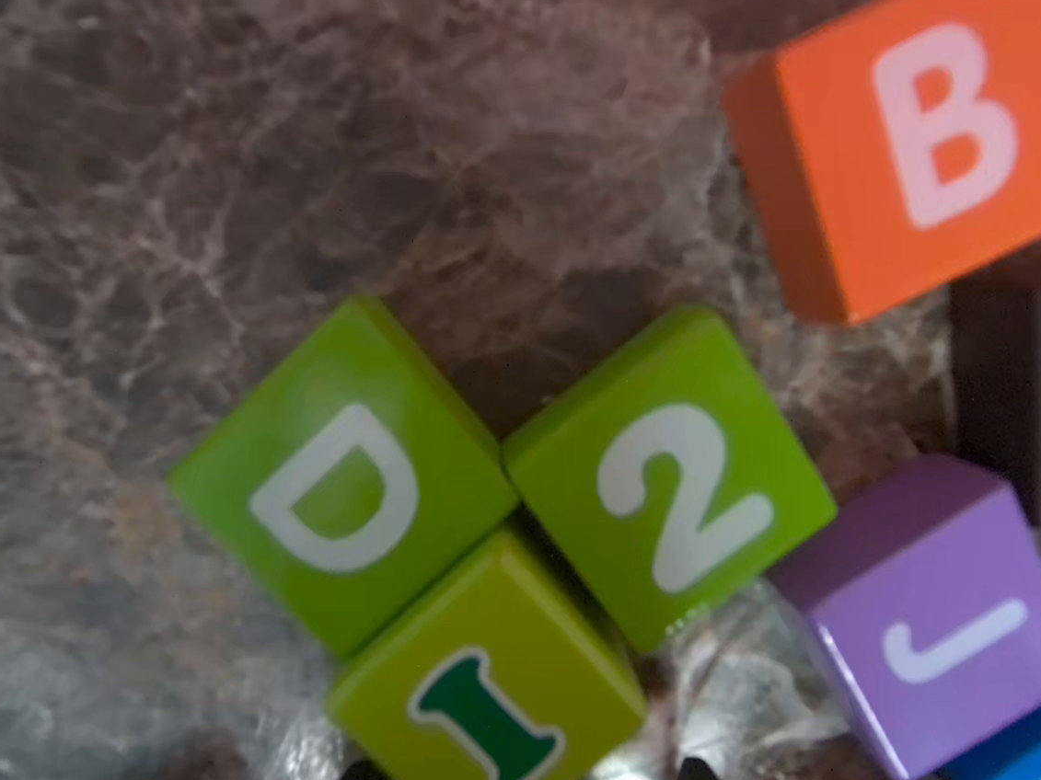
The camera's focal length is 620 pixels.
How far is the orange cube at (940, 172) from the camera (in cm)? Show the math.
True span ~ 2.9 cm
Edges: (863, 7), (983, 263)
Span in pixels = sqrt((983 - 863)**2 + (263 - 7)**2) = 283 px
Distance from the camera = focal length * true span / span in pixels = 620 * 2.9 / 283 = 6.4 cm
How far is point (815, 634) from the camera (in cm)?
7.9
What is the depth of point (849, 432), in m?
0.088
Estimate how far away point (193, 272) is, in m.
0.080
